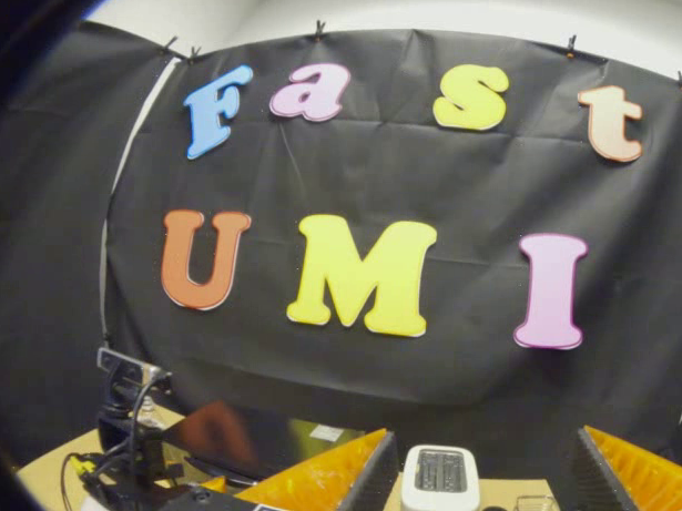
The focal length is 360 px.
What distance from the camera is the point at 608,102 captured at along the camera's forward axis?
71.6 cm

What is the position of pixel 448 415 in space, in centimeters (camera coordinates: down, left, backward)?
(42.8, -23.2, -73.3)

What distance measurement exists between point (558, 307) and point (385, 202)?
0.506m

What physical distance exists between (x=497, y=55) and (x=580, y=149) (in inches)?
17.04

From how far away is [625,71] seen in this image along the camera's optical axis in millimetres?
715

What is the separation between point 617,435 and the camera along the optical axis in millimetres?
571

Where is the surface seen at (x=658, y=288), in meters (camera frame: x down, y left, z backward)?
(0.072, -0.749, -0.598)

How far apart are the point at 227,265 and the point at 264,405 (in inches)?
16.86

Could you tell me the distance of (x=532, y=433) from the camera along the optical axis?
65.9 cm

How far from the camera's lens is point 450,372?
74.6 cm

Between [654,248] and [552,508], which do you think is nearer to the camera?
[552,508]

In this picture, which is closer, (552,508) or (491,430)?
(552,508)

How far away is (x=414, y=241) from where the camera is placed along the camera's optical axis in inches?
32.52

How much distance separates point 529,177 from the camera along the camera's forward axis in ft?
2.481

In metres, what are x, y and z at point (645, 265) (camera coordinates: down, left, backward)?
(0.006, -0.723, -0.625)

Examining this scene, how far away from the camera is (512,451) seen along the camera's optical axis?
26.26 inches

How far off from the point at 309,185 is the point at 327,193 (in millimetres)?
59

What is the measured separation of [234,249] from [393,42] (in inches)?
33.16

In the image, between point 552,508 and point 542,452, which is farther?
point 542,452

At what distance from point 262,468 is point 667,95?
1.474 m

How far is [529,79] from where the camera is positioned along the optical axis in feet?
2.657
